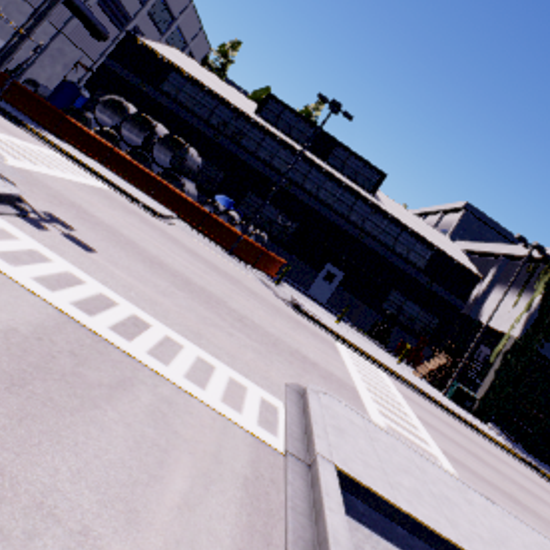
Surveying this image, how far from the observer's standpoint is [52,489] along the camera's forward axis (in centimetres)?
616

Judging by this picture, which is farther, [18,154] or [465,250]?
[465,250]

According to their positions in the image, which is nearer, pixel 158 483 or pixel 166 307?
pixel 158 483

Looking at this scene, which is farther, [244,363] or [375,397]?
[375,397]

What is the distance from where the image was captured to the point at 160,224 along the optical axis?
29937 millimetres

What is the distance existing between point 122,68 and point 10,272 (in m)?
36.8

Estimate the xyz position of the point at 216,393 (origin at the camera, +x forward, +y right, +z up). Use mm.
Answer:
(11401, -808, -1795)

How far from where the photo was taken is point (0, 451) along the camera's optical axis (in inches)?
245

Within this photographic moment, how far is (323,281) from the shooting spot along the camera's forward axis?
47.1 meters

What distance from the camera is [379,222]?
44819 mm

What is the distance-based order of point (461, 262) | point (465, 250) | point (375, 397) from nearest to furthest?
point (375, 397) < point (461, 262) < point (465, 250)

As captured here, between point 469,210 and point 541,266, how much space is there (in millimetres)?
25992

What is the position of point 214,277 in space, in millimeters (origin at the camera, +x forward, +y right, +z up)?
(24460, -1952, 110)

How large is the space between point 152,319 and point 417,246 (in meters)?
34.0

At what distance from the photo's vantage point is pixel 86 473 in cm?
670

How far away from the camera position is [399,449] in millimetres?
14807

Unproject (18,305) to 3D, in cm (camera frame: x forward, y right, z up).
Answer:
(963, -325, -27)

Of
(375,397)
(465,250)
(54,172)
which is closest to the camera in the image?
(375,397)

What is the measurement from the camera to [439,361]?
3793 cm

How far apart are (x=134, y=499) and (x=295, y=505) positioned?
266 cm

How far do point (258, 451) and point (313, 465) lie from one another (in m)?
0.91

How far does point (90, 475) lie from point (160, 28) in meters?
56.0

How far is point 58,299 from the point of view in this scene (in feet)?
35.8
